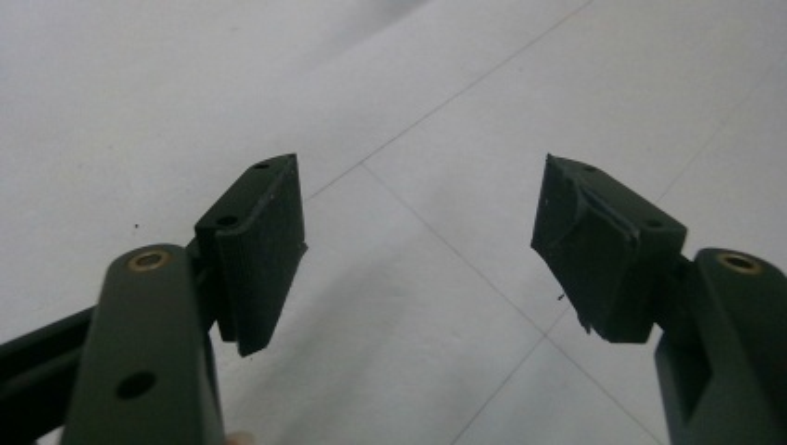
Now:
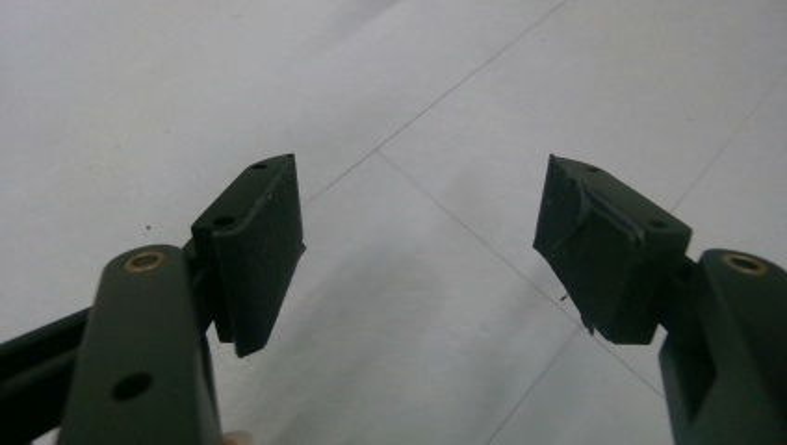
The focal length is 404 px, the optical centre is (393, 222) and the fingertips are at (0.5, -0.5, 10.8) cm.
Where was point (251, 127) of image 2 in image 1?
[242, 134]
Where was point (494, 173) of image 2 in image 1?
[471, 189]
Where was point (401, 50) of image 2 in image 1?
[390, 71]
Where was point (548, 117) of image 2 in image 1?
[523, 140]
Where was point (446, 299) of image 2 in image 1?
[420, 305]
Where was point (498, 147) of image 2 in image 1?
[475, 165]
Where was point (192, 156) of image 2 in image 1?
[183, 159]
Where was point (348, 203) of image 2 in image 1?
[332, 211]
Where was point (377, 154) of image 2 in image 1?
[362, 167]
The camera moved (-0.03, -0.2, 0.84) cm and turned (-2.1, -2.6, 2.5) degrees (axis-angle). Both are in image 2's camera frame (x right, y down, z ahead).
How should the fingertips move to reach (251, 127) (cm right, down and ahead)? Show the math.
In image 1: (242, 134)
Lens distortion: small
Corrected for the turn = (242, 134) rotated by (2.1, 2.6, -2.5) degrees = (257, 126)
Parallax in x = 257 - 251 = 6 px, too small to triangulate
Depth ≈ 15.9 cm
Right of the camera = (x - centre x) · depth / focal length = (251 - 393) · 15.9 / 404 = -5.6 cm
Down from the camera = (y - centre y) · depth / focal length = (127 - 222) · 15.9 / 404 = -3.7 cm
From the fingertips = (right, down, depth) - fingertips = (-5.6, -3.7, 15.9) - (0.5, -0.5, 10.8) = (-6.1, -3.2, 5.1) cm
Would the fingertips close on that exact spot? no
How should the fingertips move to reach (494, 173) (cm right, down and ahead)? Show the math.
In image 1: (471, 189)
Lens distortion: small
Corrected for the turn = (471, 189) rotated by (2.1, 2.6, -2.5) degrees = (489, 170)
Parallax in x = 489 - 494 = -5 px, too small to triangulate
Depth ≈ 15.0 cm
Right of the camera = (x - centre x) · depth / focal length = (494 - 393) · 15.0 / 404 = 3.8 cm
Down from the camera = (y - centre y) · depth / focal length = (173 - 222) · 15.0 / 404 = -1.8 cm
From the fingertips = (right, down, depth) - fingertips = (3.8, -1.8, 15.0) - (0.5, -0.5, 10.8) = (3.3, -1.3, 4.2) cm
Would the fingertips close on that exact spot? no
